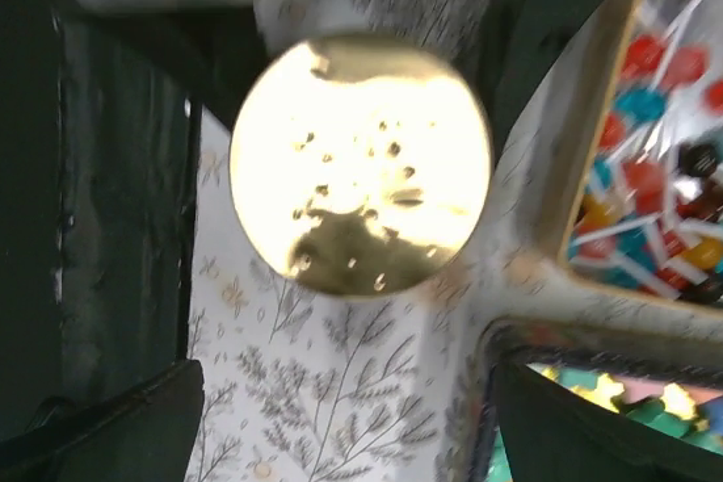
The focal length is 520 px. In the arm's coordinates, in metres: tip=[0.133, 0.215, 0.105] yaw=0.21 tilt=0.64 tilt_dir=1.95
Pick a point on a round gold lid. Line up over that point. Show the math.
Round gold lid: pixel (362, 155)
Where the gripper would land: (376, 297)
Error right in the picture ≈ 0.002 m
Error up in the picture ≈ 0.060 m
Picture right, in the arm's axes = (cos(yaw), sin(yaw)) = (cos(0.21), sin(0.21)) = (0.978, 0.208)
Picture up, in the arm's axes = (-sin(yaw), cos(yaw)) = (-0.208, 0.978)
Move = error right × picture right + error up × picture up = 0.002 × (0.978, 0.208) + 0.060 × (-0.208, 0.978) = (-0.011, 0.059) m
Target = tip + move = (0.133, 0.215) + (-0.011, 0.059) = (0.122, 0.274) m
Length of the move = √((-0.011)² + 0.059²) = 0.060 m
Lined up already (within 0.02 m)? 0.060 ≥ 0.02, so no
